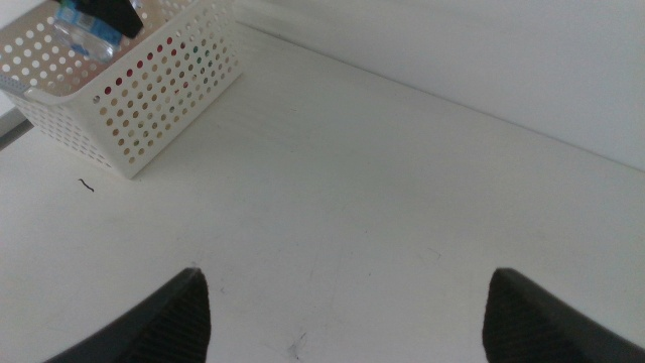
camera range to the bin located at [150, 91] - 51.8 centimetres
camera range to the spot at [63, 311] - 44.8 centimetres
camera range to the bottle located at [86, 31] - 46.8 centimetres
camera range to the spot at [480, 20] - 50.1 centimetres
